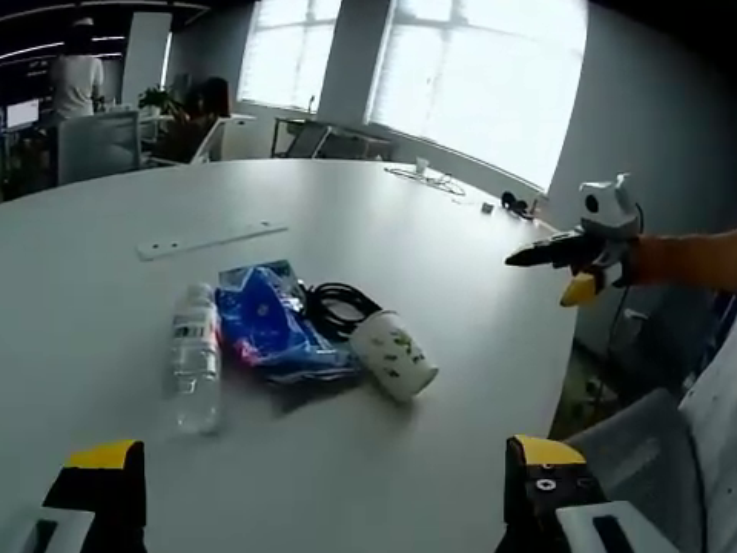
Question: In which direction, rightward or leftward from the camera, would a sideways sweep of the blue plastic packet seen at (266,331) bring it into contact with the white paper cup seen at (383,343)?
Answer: rightward

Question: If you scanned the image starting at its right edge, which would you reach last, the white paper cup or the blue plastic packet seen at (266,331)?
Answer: the blue plastic packet

